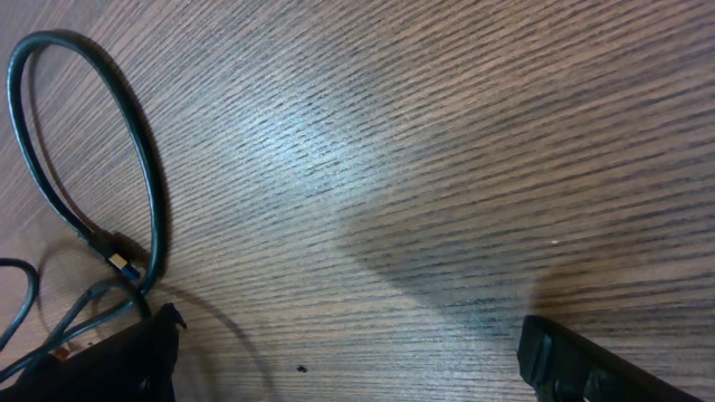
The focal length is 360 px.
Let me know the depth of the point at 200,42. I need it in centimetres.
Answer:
13 centimetres from the camera.
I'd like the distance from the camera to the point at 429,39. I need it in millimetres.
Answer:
I'd say 93 millimetres.
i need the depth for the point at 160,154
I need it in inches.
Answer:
Looks like 6 inches.
